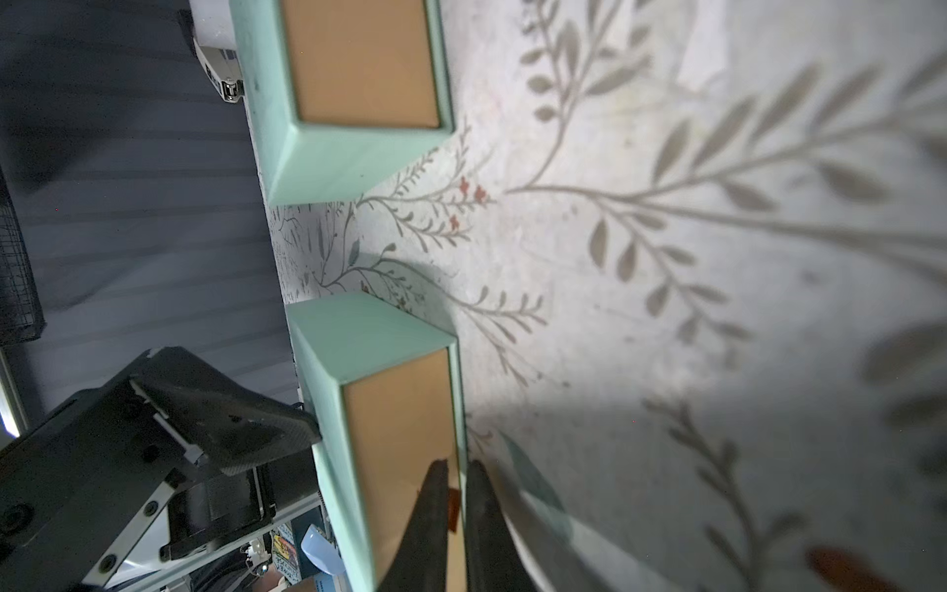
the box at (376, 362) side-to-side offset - Left by 2.3 centimeters.
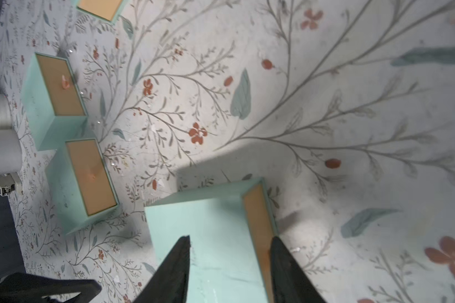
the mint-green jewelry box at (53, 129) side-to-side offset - Left by 23.6 centimeters.
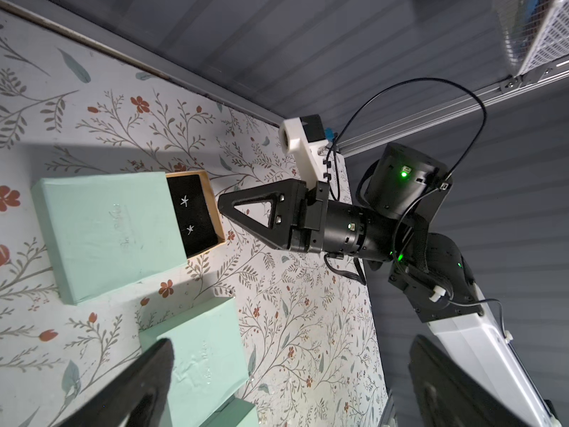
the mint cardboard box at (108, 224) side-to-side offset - Left by 14.9 centimeters.
